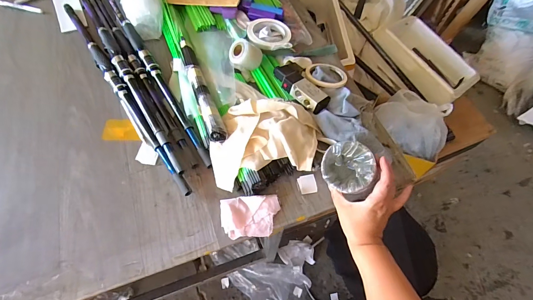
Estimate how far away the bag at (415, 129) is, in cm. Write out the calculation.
Endpoints: (375, 107), (444, 146)
True span ≈ 23.6 cm
Span in the image = √((444 − 375)² + (146 − 107)²) = 79 px
Focal length ≈ 280 px
Depth = focal length × true span ÷ span in the image = 280 × 23.6 ÷ 79 = 83.6 cm
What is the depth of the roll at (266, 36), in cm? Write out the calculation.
Endpoints: (247, 34), (291, 34)
True span ≈ 10.5 cm
Span in the image = 291 − 247 = 44 px
Depth = focal length × true span ÷ span in the image = 280 × 10.5 ÷ 44 = 66.8 cm
